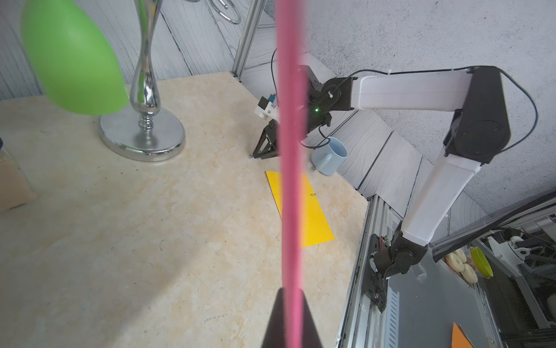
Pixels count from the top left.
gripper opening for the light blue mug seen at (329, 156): 0.087 meters.
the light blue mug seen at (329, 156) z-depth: 0.610 meters.
